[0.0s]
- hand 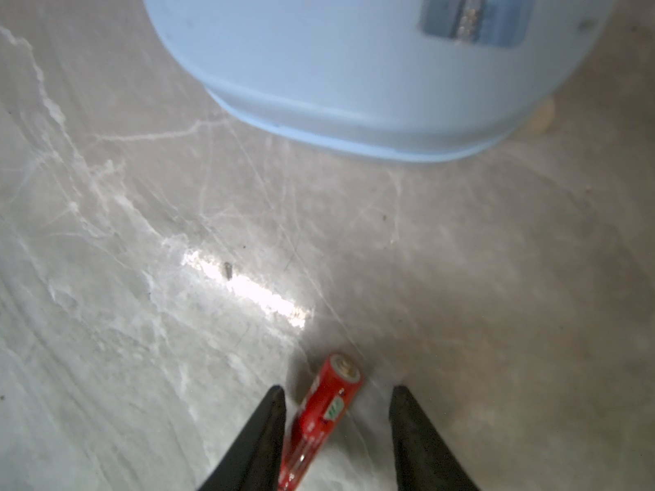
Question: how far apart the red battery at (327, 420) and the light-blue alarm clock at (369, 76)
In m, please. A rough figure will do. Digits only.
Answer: 0.09

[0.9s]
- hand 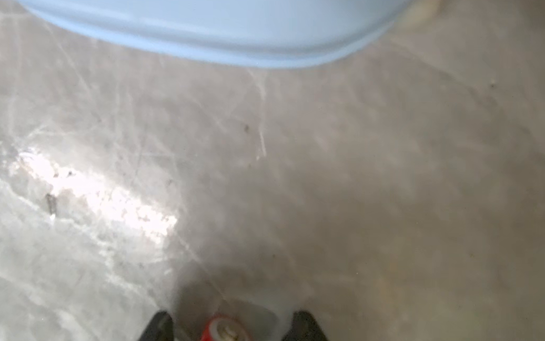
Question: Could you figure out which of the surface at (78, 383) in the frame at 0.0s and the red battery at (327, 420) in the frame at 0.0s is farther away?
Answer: surface at (78, 383) in the frame at 0.0s

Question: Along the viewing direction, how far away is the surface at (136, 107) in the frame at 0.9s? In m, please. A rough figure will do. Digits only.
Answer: 0.09

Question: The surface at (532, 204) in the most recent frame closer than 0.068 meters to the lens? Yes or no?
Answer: No

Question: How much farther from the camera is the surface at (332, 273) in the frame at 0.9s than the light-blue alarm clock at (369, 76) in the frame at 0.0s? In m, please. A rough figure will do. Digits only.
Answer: 0.05

